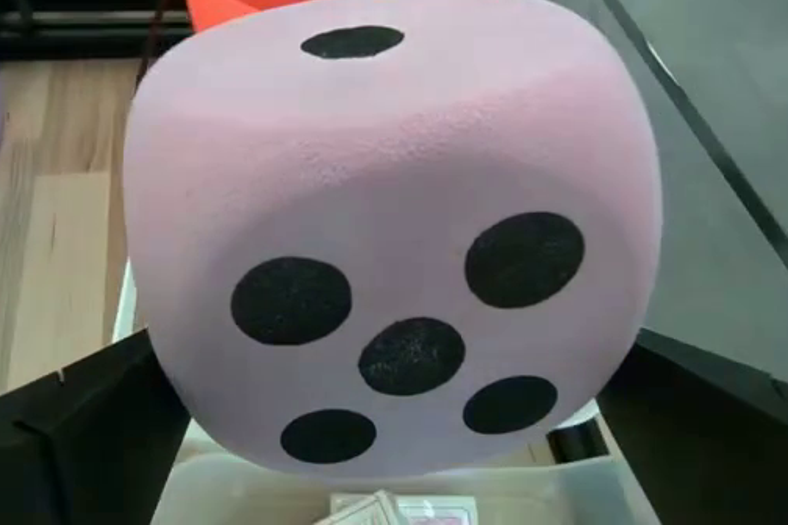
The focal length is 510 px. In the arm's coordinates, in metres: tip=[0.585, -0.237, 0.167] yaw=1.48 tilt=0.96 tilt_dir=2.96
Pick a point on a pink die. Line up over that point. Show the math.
Pink die: at (391, 172)
Where the gripper would land: (398, 332)
Gap right in the picture ≈ -0.012 m
Gap up in the picture ≈ -0.006 m (as if seen from straight overhead; perspective puts the point's pixel above the landing spot)
Picture right, in the arm's axes = (cos(yaw), sin(yaw)) = (cos(1.48), sin(1.48)) = (0.091, 0.996)
Picture up, in the arm's axes = (-sin(yaw), cos(yaw)) = (-0.996, 0.091)
Move = gap right × picture right + gap up × picture up = -0.012 × (0.091, 0.996) + (-0.006) × (-0.996, 0.091) = (0.005, -0.012) m
Goal = tip + move = (0.585, -0.237) + (0.005, -0.012) = (0.590, -0.249) m
Distance to move = √(0.005² + (-0.012)²) = 0.013 m
Already lined up (within 0.02 m)? 0.013 < 0.02, so yes
